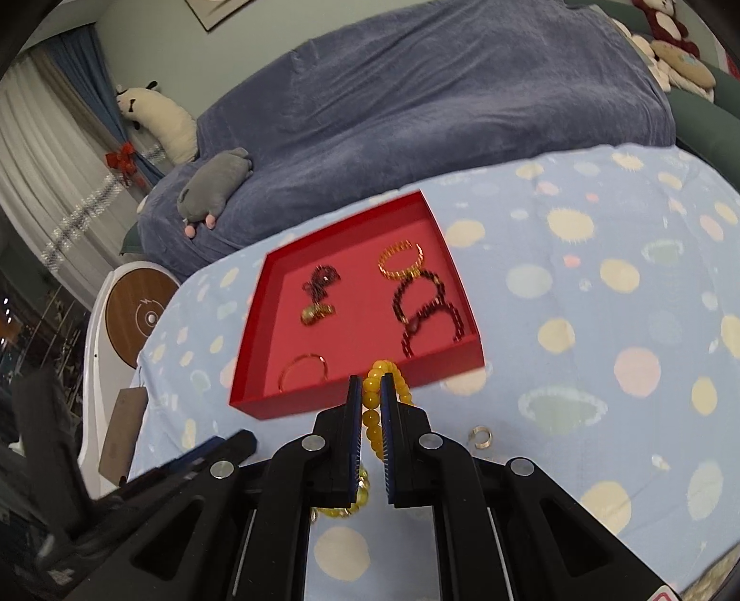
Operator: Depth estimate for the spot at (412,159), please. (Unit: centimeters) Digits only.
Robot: 80.4
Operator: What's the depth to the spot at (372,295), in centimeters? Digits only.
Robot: 34.3
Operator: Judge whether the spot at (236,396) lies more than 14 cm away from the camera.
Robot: yes
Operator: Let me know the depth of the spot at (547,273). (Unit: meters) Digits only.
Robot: 0.260
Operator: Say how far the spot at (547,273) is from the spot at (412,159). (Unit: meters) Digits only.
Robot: 0.673
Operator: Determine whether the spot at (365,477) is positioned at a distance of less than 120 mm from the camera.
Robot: no
